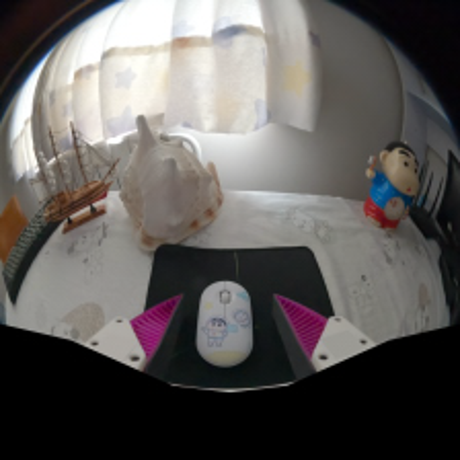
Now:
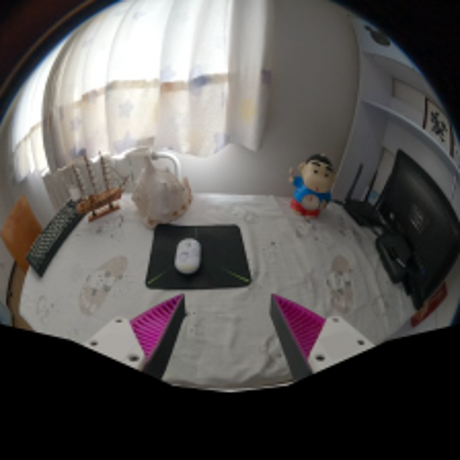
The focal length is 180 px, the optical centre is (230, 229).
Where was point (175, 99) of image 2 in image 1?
[193, 56]
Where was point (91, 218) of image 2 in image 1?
[66, 228]
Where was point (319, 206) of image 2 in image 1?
[402, 214]
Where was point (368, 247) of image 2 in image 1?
[435, 265]
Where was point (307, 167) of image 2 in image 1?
[392, 157]
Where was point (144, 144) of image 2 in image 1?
[151, 124]
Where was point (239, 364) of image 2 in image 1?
out of view
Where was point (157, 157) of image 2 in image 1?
[167, 138]
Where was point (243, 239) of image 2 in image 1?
[323, 275]
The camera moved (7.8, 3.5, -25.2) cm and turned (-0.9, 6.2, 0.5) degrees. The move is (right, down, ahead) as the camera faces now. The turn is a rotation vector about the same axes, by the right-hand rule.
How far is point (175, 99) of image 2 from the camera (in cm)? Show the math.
In image 1: (193, 56)
Lens distortion: too large to triangulate
Depth: about 51.4 cm
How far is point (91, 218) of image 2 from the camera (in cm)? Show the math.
In image 1: (66, 228)
Lens distortion: too large to triangulate
Depth: about 48.4 cm
